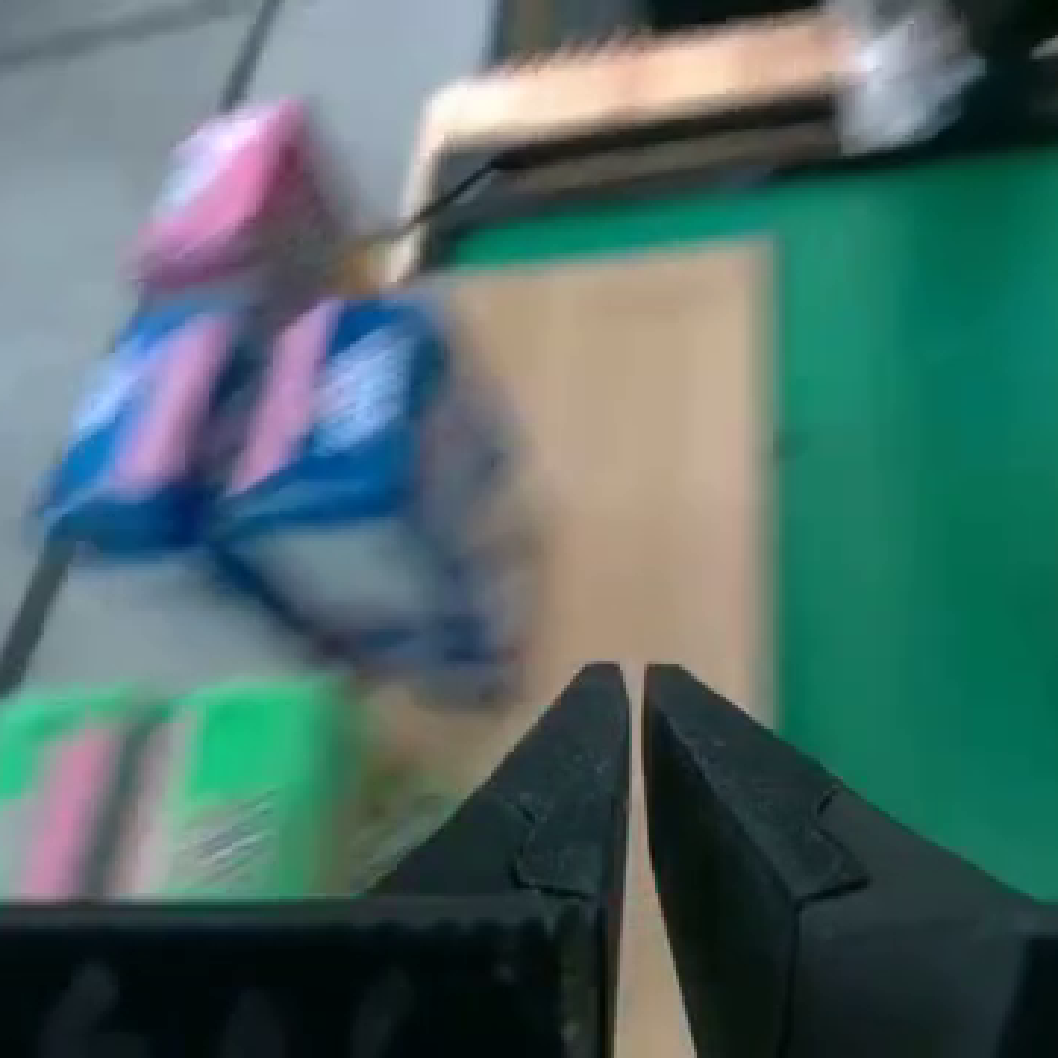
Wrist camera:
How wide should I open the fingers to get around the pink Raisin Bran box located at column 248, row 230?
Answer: 6.4 cm
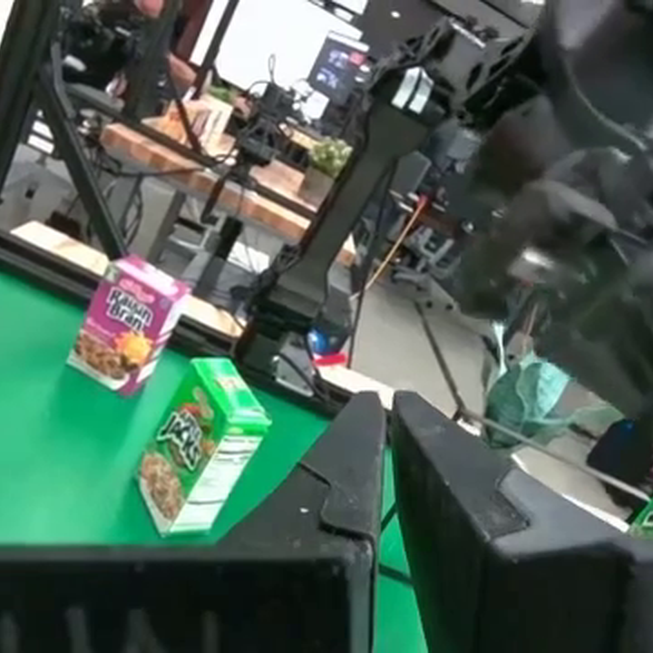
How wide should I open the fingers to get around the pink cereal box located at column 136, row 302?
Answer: 7.9 cm
